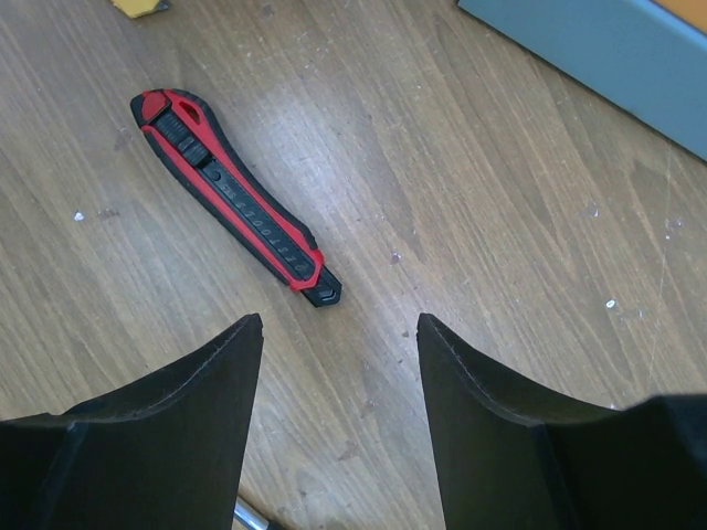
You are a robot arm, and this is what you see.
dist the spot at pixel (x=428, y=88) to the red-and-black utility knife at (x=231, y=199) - 13.7 centimetres
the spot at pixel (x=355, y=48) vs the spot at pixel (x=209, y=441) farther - The spot at pixel (x=355, y=48)
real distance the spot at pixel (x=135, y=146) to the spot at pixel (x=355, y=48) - 14.5 centimetres
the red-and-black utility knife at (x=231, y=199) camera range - 24.6 centimetres
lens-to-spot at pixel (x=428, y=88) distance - 26.6 centimetres
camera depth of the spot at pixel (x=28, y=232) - 25.2 centimetres
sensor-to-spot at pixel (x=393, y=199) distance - 26.5 centimetres
